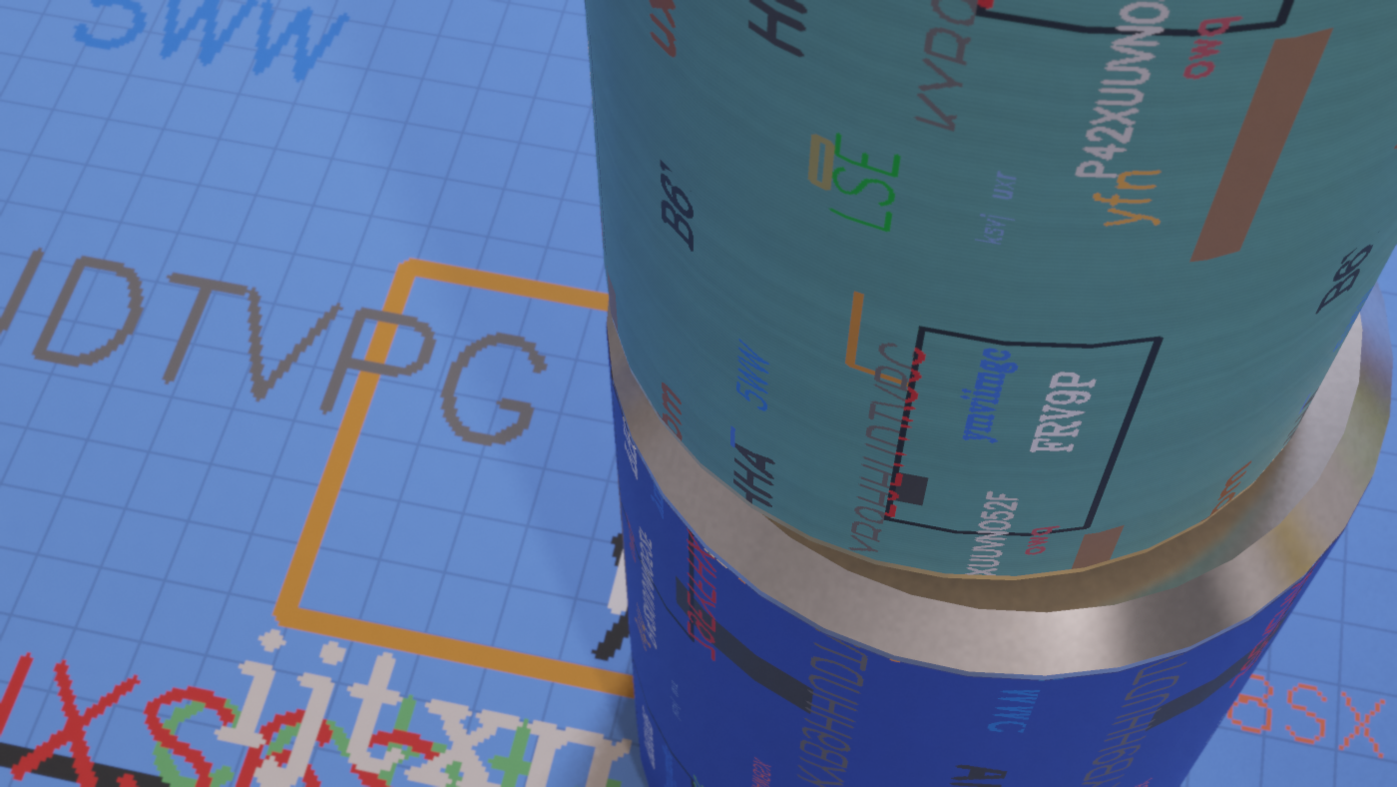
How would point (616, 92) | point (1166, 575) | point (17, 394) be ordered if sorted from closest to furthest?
point (616, 92), point (1166, 575), point (17, 394)

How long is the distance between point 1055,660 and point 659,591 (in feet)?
0.150

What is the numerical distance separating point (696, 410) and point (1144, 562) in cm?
4.1

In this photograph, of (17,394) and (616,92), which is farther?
(17,394)

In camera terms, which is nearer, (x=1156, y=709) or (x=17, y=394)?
(x=1156, y=709)

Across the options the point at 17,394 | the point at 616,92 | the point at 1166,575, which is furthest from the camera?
the point at 17,394

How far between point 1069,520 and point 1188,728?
0.166 ft

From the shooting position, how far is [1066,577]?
0.162m

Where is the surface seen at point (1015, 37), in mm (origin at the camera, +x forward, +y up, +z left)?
(102, 19, -17)

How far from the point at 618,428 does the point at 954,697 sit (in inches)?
1.62

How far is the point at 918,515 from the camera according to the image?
14.9 cm

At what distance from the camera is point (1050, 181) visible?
111 mm

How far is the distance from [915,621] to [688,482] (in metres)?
0.024

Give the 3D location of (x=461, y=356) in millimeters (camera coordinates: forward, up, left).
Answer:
(303, 6, 38)

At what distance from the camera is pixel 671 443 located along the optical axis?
171 millimetres

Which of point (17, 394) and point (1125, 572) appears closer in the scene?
point (1125, 572)

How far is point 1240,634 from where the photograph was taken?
0.168 metres

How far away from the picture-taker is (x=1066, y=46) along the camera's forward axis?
0.333 feet

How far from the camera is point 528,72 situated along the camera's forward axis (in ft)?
1.094

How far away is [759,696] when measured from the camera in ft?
0.609

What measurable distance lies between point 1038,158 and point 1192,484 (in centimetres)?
5.0

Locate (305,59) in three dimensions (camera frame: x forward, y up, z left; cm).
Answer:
(33.5, 5.9, 6.9)

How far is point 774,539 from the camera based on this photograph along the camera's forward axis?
165mm
